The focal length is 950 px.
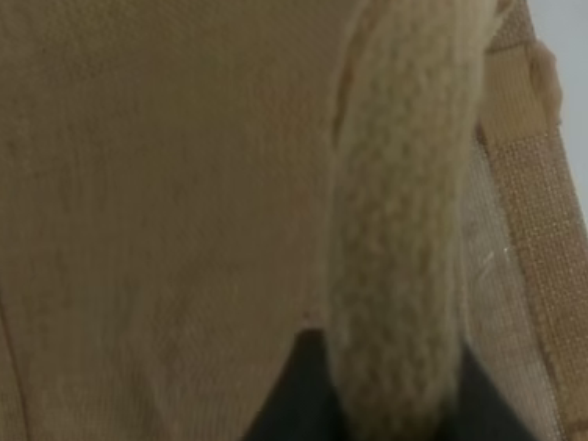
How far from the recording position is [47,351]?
41.5 cm

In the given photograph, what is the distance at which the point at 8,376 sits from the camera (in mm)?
427

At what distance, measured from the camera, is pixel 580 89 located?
1.297 ft

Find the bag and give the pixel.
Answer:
(157, 193)

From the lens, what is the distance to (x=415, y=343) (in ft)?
0.31

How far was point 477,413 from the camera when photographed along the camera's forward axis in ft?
0.32

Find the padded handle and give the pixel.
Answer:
(407, 175)

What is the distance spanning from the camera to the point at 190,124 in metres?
0.38

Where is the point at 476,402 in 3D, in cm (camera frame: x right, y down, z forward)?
(1.9, 1.9, 9.9)

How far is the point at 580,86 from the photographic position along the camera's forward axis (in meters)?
0.40

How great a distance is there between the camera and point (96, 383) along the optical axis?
0.40 m
